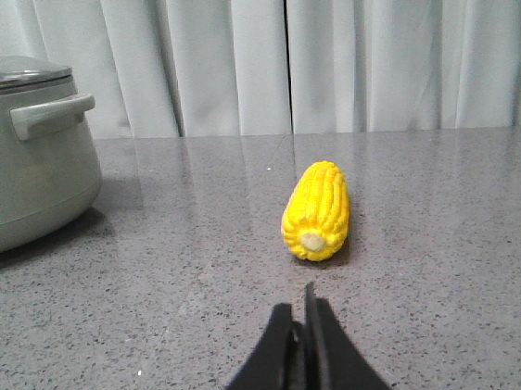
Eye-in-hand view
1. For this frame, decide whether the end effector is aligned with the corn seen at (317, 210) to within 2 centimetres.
no
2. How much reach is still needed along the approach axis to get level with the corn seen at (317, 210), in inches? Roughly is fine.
9 inches
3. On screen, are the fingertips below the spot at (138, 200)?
yes
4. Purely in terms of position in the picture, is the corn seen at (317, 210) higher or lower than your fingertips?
higher
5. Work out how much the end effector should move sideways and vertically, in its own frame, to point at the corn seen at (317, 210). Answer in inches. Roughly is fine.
right by 1 inch, down by 2 inches
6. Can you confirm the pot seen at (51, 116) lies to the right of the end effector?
no
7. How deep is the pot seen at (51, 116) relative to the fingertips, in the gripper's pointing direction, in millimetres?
263 millimetres
